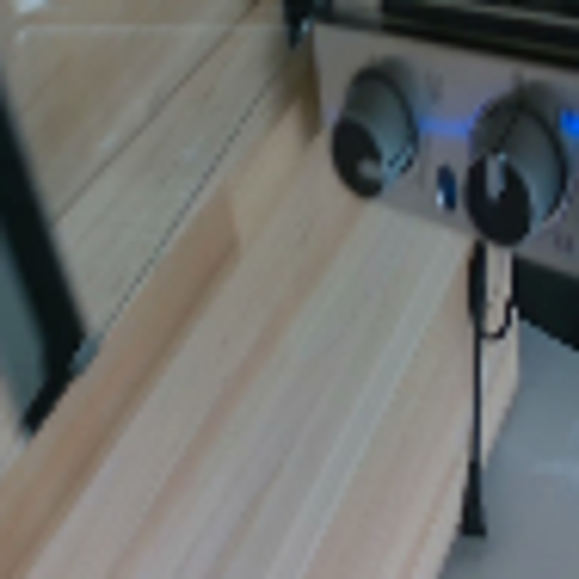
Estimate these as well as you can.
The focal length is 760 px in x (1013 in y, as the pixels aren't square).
The nearer to the camera, of the spot at (x=360, y=514) and the oven at pixel (x=508, y=70), is the oven at pixel (x=508, y=70).
The spot at (x=477, y=458) appears at a camera distance of 28 inches.
Along the camera's viewing axis, the spot at (x=372, y=477) is 21 inches out.
The spot at (x=132, y=280) is at a depth of 12 inches.
The z-distance from the camera to the spot at (x=292, y=181) is 16 inches.
The camera depth at the spot at (x=58, y=563) is 12 inches.
